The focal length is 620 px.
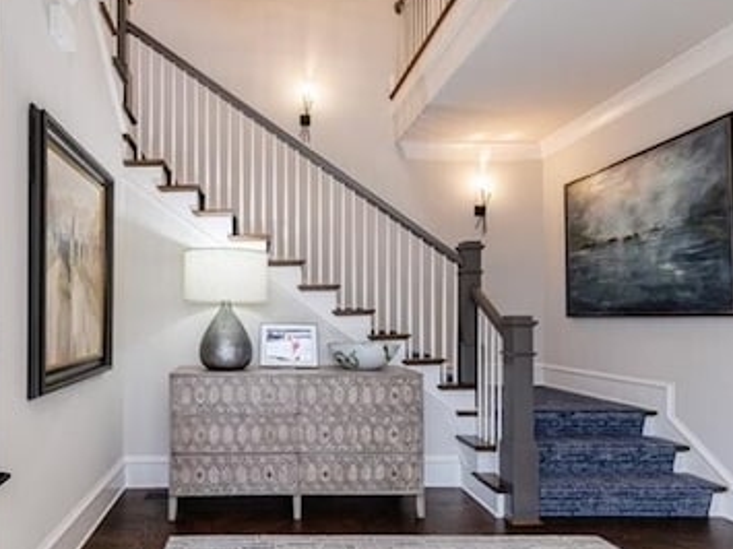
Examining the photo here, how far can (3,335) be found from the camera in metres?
2.07

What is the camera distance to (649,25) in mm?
3885

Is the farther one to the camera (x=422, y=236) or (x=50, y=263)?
(x=422, y=236)

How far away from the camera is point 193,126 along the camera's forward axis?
15.1 feet

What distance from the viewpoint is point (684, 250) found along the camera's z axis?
4.28m

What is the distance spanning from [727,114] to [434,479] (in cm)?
294

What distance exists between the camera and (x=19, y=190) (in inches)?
89.1

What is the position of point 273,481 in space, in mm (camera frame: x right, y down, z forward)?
(-583, 1286, 3701)

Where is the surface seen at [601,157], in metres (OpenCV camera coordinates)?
(1.81, -0.91, 5.27)

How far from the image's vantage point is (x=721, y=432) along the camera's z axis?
4.05 metres

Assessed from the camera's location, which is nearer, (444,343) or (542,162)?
(444,343)

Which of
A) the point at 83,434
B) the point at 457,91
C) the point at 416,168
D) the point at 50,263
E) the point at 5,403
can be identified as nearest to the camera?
the point at 5,403

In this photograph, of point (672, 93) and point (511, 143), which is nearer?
point (672, 93)

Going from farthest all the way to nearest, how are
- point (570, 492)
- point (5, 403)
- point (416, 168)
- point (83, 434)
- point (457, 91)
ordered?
point (416, 168)
point (457, 91)
point (570, 492)
point (83, 434)
point (5, 403)

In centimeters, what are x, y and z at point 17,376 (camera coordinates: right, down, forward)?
(-134, 39, 219)

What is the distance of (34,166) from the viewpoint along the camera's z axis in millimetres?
2375

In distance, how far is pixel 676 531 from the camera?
147 inches

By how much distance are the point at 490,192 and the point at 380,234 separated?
1.69 meters

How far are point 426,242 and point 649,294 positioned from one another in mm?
1548

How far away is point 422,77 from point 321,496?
3200 millimetres

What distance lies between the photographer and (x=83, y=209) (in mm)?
3024

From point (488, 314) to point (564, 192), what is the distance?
1970 millimetres

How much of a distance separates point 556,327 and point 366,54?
3059 millimetres
